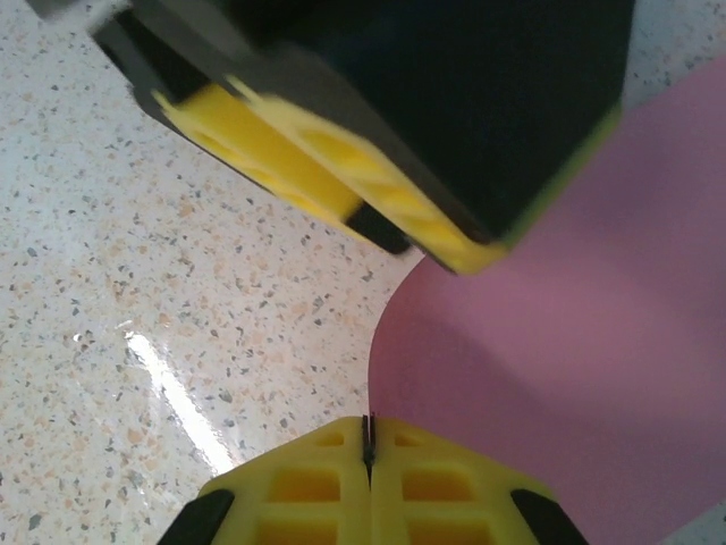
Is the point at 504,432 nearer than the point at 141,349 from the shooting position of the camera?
Yes

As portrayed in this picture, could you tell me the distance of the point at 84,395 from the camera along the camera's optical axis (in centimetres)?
14.7

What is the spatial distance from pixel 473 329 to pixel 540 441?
3.6 cm

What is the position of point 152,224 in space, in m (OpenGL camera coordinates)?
(-0.075, 0.019, -0.156)

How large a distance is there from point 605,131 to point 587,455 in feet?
0.308

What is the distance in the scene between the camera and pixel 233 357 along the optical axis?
0.143m

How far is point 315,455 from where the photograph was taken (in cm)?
7.3

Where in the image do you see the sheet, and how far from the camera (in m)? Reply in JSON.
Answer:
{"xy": [567, 352], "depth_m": 0.128}

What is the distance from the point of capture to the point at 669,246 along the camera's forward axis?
5.13 inches

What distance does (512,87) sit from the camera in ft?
0.167

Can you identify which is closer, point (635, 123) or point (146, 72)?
point (146, 72)

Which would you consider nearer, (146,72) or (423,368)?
(146,72)

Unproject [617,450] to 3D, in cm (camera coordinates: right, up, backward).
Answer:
(7.0, -4.8, -12.2)

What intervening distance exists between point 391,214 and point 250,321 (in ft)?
0.292

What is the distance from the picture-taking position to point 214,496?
61 millimetres

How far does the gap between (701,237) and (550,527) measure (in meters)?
0.115

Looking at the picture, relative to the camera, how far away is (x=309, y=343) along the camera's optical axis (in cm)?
14.1

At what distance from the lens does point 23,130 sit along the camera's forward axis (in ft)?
0.558
